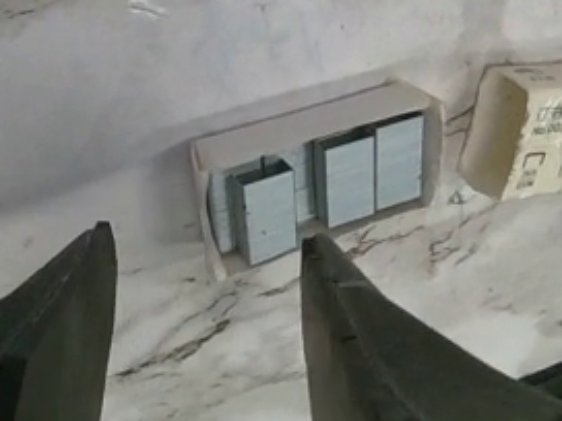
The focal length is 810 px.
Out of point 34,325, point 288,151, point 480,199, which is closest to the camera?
point 34,325

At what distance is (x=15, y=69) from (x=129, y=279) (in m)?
0.059

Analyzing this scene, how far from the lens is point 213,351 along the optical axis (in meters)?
0.211

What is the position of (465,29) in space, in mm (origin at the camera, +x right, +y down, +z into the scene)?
(44, -43, 191)

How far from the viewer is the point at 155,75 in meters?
0.162

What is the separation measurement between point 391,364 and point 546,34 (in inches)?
5.62

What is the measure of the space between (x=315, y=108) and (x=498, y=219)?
7.8 cm

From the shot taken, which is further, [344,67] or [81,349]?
[344,67]

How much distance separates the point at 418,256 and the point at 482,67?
0.056 metres

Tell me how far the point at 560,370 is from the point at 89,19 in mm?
214

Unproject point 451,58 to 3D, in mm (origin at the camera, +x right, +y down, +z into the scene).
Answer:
(41, -37, 194)

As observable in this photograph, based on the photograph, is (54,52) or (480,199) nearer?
(54,52)

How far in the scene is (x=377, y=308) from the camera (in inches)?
4.13

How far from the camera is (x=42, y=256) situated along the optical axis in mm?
173

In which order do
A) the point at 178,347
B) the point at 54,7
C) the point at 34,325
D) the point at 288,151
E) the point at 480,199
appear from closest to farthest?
the point at 34,325, the point at 54,7, the point at 288,151, the point at 178,347, the point at 480,199

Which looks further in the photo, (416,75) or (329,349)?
(416,75)

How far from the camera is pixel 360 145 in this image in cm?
18.0

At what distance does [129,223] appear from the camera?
17.8cm

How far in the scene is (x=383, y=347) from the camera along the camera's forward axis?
92 millimetres

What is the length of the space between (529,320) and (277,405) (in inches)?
3.49

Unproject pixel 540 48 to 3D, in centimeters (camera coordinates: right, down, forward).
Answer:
(6.6, -4.1, 20.5)

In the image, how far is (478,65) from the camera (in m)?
0.199

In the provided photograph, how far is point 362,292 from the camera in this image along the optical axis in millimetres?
111
